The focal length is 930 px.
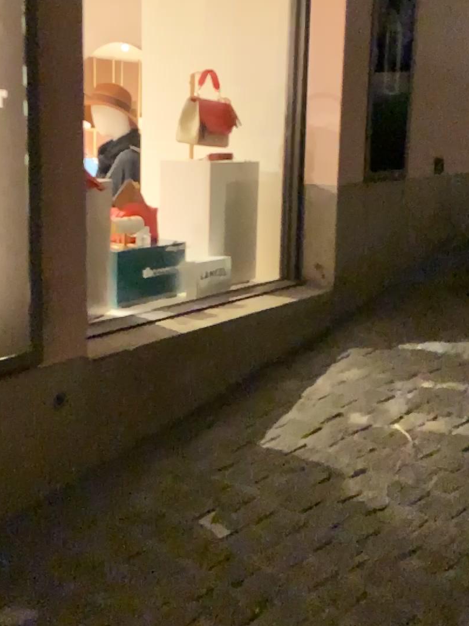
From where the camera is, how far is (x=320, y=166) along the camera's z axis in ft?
12.1

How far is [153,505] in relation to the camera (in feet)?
8.01

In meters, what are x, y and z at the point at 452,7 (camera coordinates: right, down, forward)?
(1.05, -1.47, 4.42)

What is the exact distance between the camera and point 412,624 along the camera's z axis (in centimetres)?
194

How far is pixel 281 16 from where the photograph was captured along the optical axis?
3.72m

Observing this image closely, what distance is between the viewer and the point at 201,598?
6.73 feet

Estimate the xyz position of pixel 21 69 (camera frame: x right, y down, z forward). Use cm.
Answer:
(-52, -60, 225)

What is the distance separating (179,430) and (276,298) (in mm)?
765

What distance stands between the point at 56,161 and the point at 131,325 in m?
0.71

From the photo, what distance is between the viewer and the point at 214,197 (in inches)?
145

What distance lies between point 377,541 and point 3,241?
3.80 ft

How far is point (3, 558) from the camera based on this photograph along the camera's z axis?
223cm

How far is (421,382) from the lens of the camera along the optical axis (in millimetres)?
3160

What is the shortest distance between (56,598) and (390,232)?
258 cm

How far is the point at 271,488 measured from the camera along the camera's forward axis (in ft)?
8.24

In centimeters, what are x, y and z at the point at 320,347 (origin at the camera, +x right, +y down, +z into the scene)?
(33, 13, 355)
